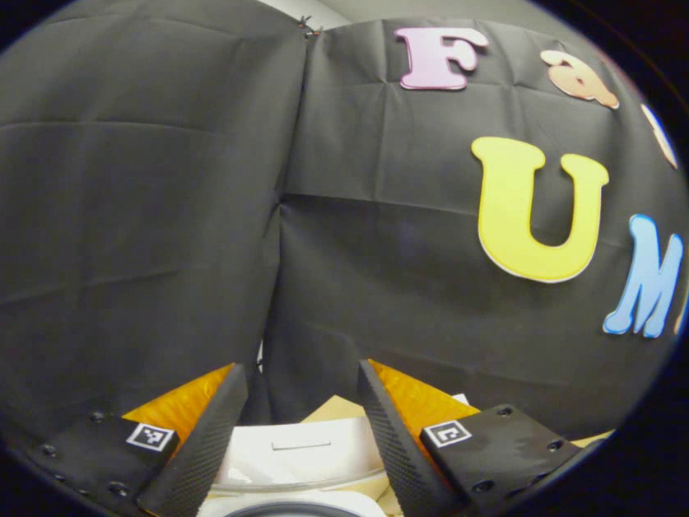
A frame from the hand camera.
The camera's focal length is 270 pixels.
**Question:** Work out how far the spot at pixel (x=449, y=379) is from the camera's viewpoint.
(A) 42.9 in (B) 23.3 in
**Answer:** B

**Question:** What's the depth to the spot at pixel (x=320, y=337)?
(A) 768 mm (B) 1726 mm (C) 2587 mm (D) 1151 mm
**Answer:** A

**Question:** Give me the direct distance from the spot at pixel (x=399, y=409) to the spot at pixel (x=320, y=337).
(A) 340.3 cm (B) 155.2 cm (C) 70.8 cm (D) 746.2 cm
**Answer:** C

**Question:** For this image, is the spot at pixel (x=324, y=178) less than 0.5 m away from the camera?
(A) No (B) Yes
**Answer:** A

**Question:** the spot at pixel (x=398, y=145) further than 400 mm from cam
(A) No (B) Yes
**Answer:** B

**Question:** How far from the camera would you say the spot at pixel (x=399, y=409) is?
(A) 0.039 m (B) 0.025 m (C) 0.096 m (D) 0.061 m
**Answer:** C

